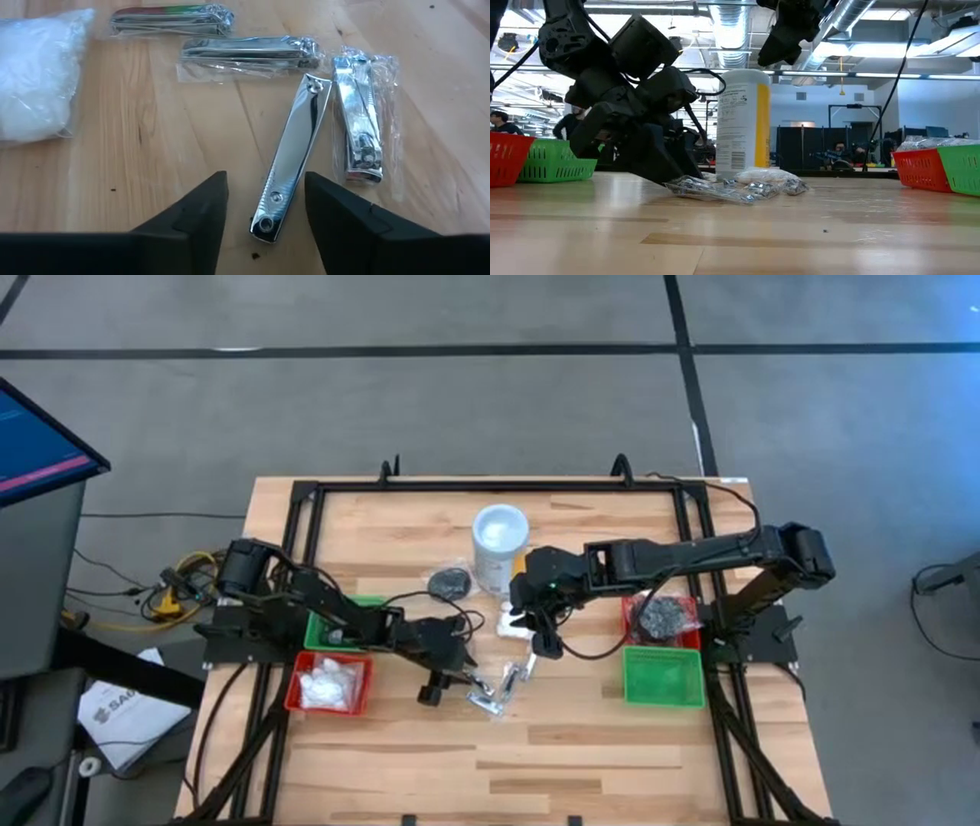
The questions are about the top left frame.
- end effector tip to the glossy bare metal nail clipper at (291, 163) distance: 1.3 cm
